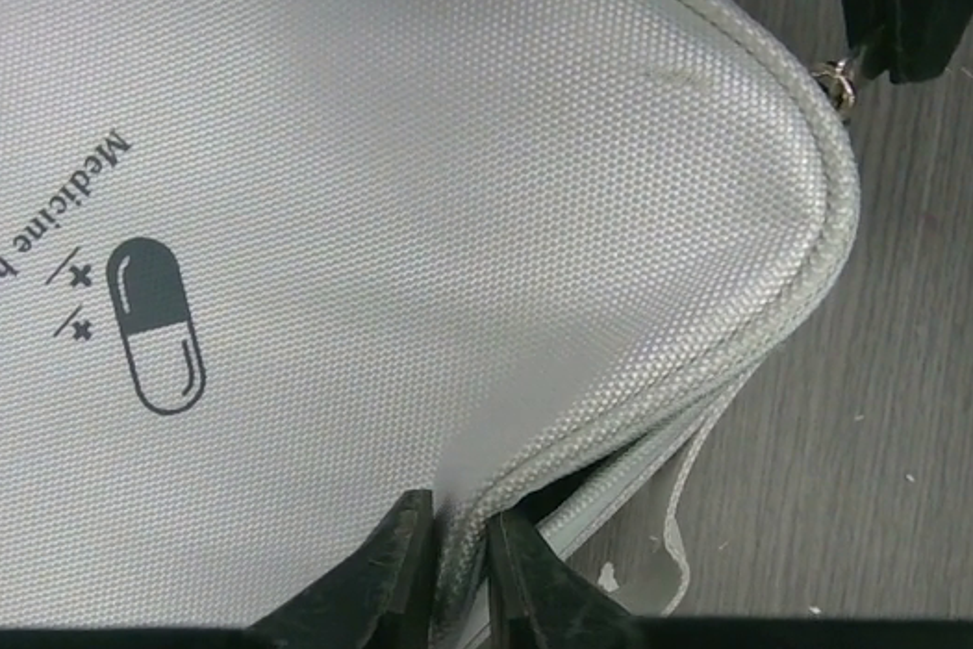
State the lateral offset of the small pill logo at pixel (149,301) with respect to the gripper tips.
7.4 centimeters to the left
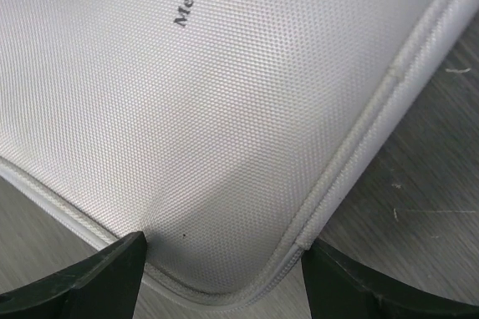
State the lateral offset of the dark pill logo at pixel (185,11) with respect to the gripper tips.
1.4 centimeters to the left
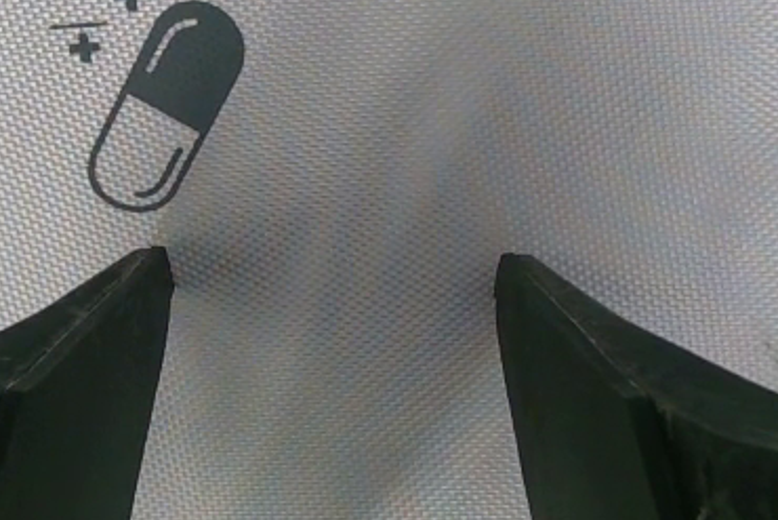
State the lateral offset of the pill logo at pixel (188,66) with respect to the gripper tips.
2.5 centimeters to the left
